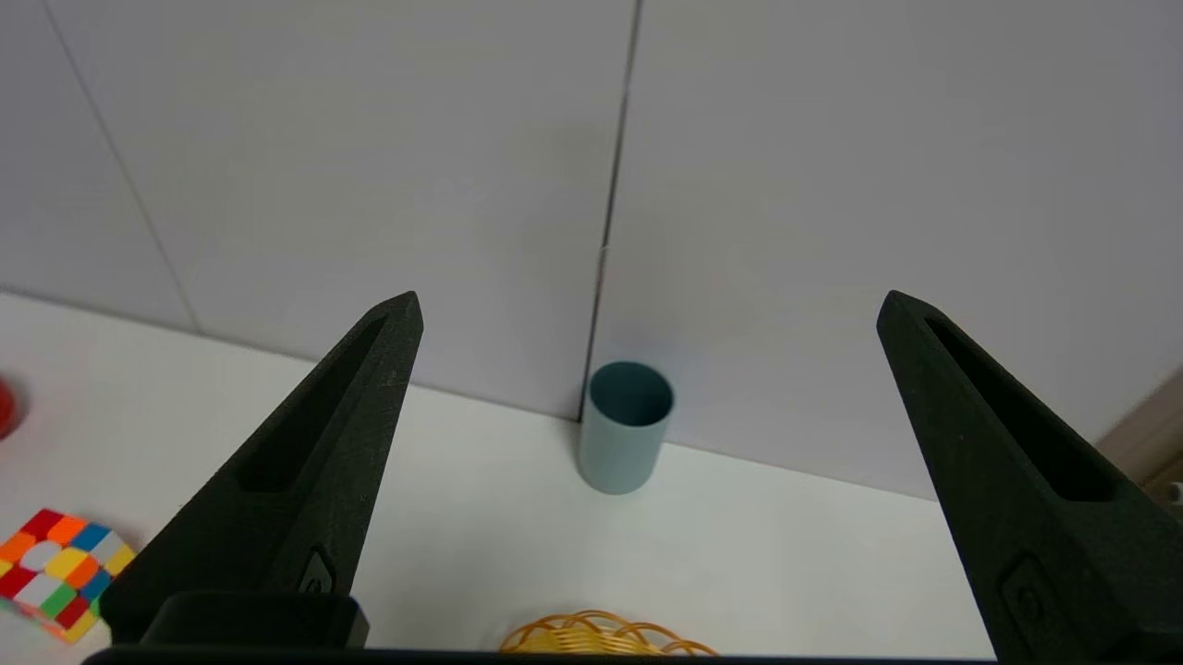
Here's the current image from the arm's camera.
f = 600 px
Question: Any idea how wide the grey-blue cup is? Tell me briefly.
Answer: My estimate is 6.4 cm.

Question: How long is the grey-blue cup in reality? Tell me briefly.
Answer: Somewhere around 11.7 cm.

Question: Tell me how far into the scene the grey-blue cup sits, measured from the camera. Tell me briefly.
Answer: The grey-blue cup sits about 51.9 cm away.

